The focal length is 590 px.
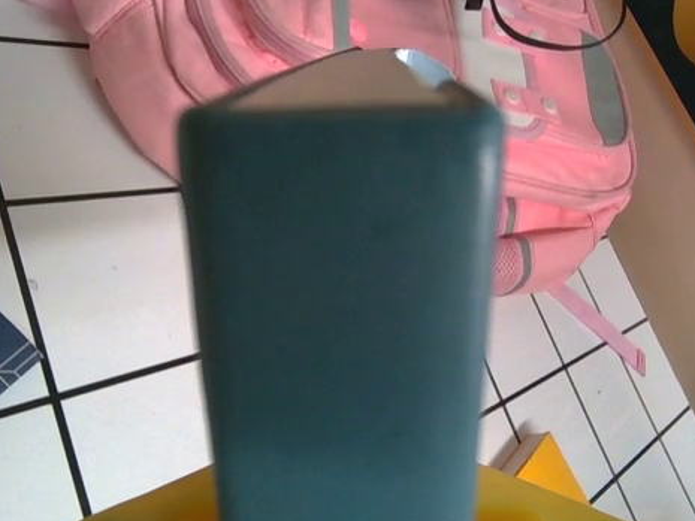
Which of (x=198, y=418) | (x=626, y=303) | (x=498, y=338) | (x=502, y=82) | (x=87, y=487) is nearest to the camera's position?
(x=87, y=487)

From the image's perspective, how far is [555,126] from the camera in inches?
16.82

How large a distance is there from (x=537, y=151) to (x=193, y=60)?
246 mm

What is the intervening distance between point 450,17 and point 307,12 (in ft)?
0.382

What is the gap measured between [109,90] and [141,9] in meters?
0.048

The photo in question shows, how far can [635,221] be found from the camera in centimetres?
71.8

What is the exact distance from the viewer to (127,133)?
13.63 inches

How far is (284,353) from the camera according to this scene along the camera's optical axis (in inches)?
1.70

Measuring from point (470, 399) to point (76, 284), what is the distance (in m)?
0.290

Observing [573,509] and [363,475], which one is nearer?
[363,475]

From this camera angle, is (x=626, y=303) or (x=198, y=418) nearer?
(x=198, y=418)

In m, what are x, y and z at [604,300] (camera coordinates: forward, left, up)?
(0.606, -0.264, -0.041)

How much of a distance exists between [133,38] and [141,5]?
17 millimetres

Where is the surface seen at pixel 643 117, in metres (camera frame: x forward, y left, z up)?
(0.697, -0.351, 0.170)

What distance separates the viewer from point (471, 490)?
0.156 feet

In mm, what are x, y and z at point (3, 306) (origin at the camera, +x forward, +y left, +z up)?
(272, 160, -22)

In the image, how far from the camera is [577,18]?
1.609 ft

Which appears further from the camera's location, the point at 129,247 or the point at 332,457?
the point at 129,247

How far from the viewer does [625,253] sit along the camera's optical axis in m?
0.731

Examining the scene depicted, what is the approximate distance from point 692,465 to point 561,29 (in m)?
0.441

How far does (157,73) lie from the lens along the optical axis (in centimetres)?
29.8

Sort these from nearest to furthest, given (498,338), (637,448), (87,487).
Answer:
1. (87,487)
2. (498,338)
3. (637,448)

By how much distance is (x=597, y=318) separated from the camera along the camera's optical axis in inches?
22.95
